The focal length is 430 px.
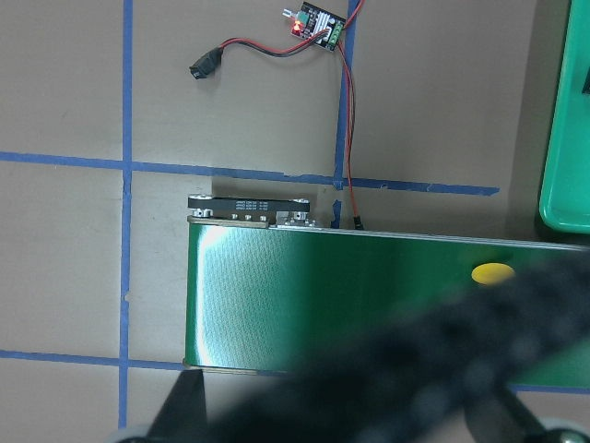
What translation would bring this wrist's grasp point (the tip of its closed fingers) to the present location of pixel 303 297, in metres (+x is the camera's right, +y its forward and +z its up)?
(-0.006, 0.272, -0.018)

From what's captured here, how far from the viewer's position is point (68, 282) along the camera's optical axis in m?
0.51

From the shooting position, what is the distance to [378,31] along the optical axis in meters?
0.47

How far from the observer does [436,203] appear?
495 mm

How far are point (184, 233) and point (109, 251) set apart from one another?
0.09m

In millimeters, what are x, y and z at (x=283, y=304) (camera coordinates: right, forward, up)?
(-14, 434, -82)

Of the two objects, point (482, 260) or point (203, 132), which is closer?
point (482, 260)

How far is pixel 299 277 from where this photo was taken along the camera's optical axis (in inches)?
16.94

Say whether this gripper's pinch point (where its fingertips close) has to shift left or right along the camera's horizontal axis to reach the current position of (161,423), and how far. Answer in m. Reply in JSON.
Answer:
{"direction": "left", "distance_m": 0.048}

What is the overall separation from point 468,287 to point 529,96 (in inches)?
9.02

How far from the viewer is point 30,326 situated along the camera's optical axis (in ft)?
1.68

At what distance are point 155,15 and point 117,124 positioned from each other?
0.408ft

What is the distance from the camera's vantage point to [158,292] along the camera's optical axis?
50.7cm

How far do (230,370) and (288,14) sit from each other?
0.38 m

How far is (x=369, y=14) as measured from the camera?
0.46m

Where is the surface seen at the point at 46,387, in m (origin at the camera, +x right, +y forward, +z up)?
(-0.309, 0.524, -0.202)

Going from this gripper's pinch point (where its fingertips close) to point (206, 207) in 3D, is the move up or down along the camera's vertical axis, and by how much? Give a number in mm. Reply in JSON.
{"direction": "up", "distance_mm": 73}

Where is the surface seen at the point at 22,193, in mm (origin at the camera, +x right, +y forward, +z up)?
(-315, 488, 34)

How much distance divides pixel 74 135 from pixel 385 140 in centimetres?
35.0

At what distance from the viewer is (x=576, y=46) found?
0.45m

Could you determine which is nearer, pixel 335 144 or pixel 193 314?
pixel 193 314

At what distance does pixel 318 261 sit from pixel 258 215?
0.08 m

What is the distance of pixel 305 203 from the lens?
0.45m

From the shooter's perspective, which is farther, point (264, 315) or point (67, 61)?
point (67, 61)

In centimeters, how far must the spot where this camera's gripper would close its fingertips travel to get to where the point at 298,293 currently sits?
27.3
